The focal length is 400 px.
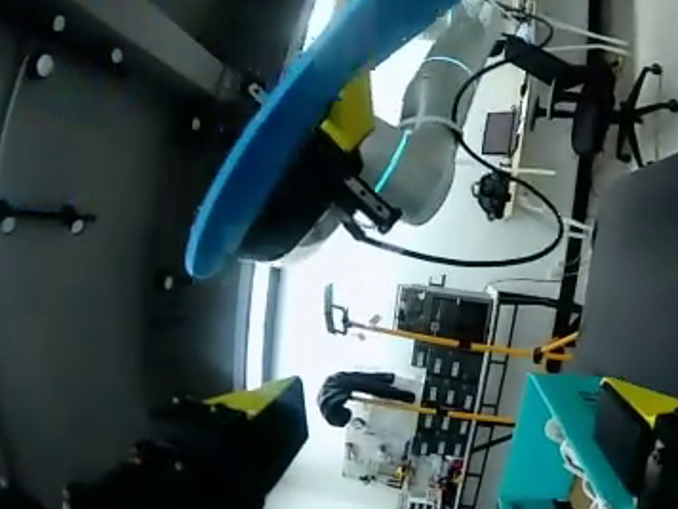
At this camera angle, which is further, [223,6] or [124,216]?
[223,6]

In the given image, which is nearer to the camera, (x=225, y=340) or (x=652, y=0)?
(x=652, y=0)

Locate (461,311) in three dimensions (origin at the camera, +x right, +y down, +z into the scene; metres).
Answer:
(0.845, 0.403, 2.687)

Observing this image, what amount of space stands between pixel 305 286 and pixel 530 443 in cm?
285.8

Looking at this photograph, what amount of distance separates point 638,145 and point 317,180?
2506 mm

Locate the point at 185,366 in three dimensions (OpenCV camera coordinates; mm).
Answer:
(-1474, 1015, 3456)

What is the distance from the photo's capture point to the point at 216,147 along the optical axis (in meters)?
3.341

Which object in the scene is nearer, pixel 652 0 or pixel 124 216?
pixel 652 0

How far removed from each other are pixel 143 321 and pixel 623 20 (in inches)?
176.72

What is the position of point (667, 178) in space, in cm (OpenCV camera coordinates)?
(50.2, -12.1, 46.3)

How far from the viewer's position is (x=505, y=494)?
624 mm

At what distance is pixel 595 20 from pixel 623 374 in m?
3.444

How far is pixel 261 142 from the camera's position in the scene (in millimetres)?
157

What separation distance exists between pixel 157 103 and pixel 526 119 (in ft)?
8.939

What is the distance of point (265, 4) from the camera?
10.438 feet

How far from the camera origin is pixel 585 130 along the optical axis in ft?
5.959

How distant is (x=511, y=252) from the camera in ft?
9.539

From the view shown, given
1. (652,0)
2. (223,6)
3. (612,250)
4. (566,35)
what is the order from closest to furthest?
(612,250)
(652,0)
(566,35)
(223,6)

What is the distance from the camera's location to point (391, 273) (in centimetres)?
318.0

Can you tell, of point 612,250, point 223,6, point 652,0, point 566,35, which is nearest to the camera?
point 612,250

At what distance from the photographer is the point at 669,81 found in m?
1.488

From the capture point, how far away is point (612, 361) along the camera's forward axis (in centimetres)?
57.8

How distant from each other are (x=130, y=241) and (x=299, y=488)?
2.747 meters
